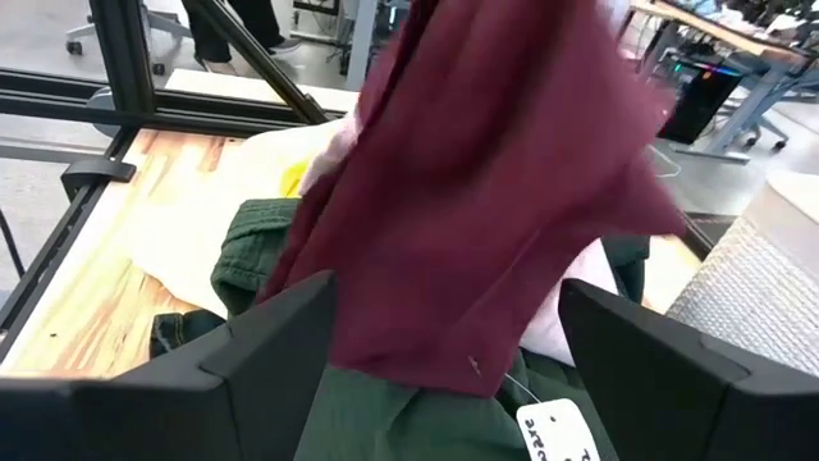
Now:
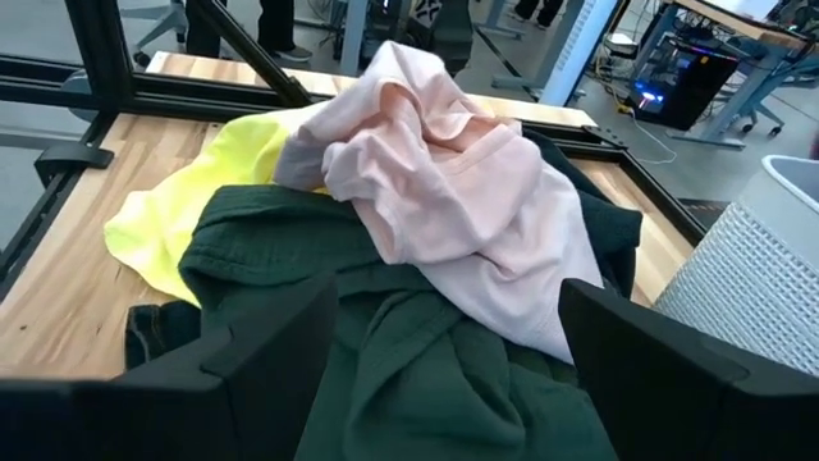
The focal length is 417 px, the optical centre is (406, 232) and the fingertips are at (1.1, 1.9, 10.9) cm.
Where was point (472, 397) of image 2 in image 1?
[494, 405]
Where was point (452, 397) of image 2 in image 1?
[475, 405]
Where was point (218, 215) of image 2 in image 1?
[245, 229]
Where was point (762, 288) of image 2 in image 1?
[772, 301]
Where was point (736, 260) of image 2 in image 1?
[745, 273]
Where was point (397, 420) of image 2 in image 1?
[421, 429]
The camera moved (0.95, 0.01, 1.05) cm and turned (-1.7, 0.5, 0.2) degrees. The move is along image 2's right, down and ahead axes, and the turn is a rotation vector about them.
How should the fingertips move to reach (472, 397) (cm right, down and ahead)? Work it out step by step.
In image 1: (494, 405)
Lens distortion: small
With the camera's turn undone = (494, 405) rotated by (1.7, -0.5, -0.2) degrees = (490, 390)
Parallax in x = 490 - 472 = 18 px
Pixels from centre = 490 - 406 = 84 px
Depth = (focal length * move right - pixels from centre * move ahead) / parallax = (417 * 0.95 - 84 * 1.05) / 18 = (396.15 - 88.2) / 18 = 307.95 / 18 = 17.1 cm
Right of the camera = (x - centre x) * depth / focal length = (472 - 406) * 17.1 / 417 = 2.7 cm
Down from the camera = (y - centre y) * depth / focal length = (397 - 232) * 17.1 / 417 = 6.8 cm
From the fingertips = (right, down, depth) - fingertips = (2.7, 6.8, 17.1) - (1.1, 1.9, 10.9) = (1.6, 4.9, 6.2) cm
Is that point where the fingertips would close? no
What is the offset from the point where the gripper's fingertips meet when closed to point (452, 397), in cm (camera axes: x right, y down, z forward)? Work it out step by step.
In image 1: (475, 405)
Lens distortion: small
With the camera's turn undone = (475, 405) rotated by (1.7, -0.5, -0.2) degrees = (471, 390)
Parallax in x = 471 - 452 = 19 px
Pixels from centre = 471 - 406 = 65 px
Depth = (focal length * move right - pixels from centre * move ahead) / parallax = (417 * 0.95 - 65 * 1.05) / 19 = (396.15 - 68.25) / 19 = 327.9 / 19 = 17.3 cm
Right of the camera = (x - centre x) * depth / focal length = (452 - 406) * 17.3 / 417 = 1.9 cm
Down from the camera = (y - centre y) * depth / focal length = (397 - 232) * 17.3 / 417 = 6.8 cm
From the fingertips = (right, down, depth) - fingertips = (1.9, 6.8, 17.3) - (1.1, 1.9, 10.9) = (0.8, 4.9, 6.4) cm
Is that point where the fingertips would close? no
